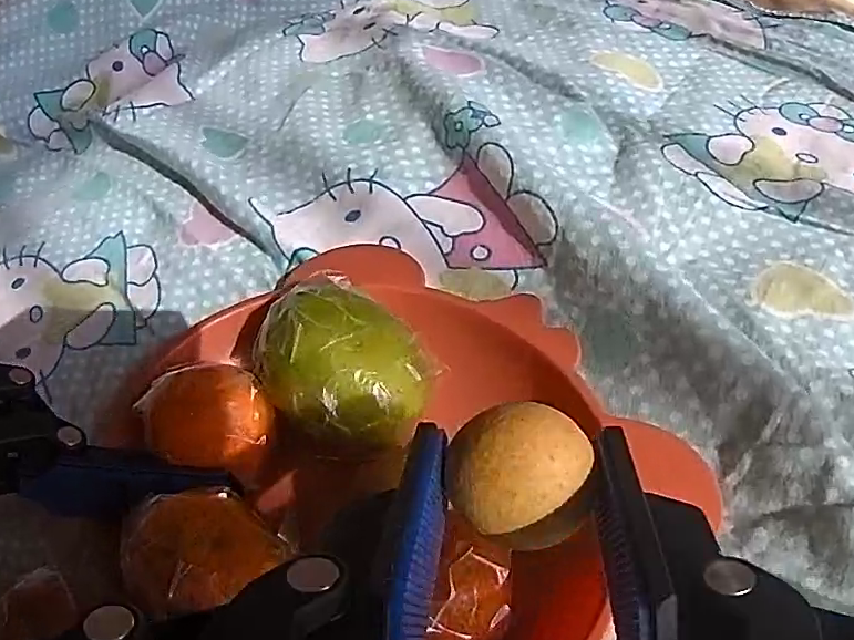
Query: The small tan fruit width (mm)? Digits only.
Result: 23
